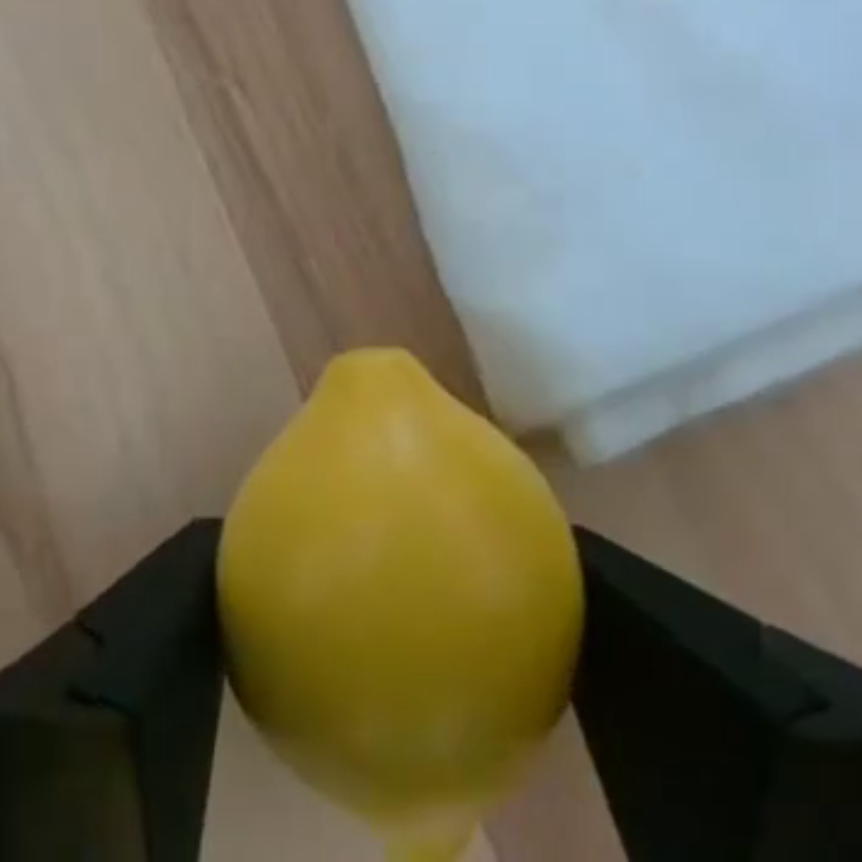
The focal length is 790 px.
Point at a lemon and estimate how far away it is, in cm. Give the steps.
Position in the image: (398, 571)
Opposite edges: (247, 479), (552, 722)
Apparent size = √((552 - 247)² + (722 - 479)²) = 390 px
Real size ≈ 4.3 cm
Distance from the camera = focal length · real size / apparent size = 790 · 4.3 / 390 = 8.7 cm
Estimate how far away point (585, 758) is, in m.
0.12
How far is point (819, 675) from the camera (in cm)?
6.5
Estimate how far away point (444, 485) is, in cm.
8.3
